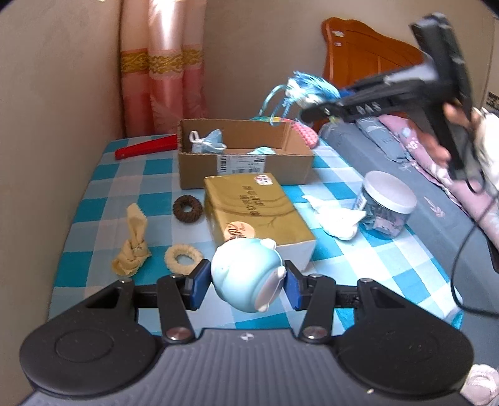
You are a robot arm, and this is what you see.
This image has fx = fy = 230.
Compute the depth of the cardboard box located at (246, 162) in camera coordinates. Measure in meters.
Estimated at 0.35 m.
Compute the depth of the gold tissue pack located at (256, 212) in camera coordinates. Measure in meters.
Estimated at 0.25 m.
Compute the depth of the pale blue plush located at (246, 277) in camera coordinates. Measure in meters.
Estimated at 0.12 m.
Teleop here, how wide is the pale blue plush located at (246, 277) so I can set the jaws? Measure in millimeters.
Close to 43 mm.
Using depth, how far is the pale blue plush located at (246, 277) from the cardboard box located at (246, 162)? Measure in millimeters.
Approximately 256 mm.
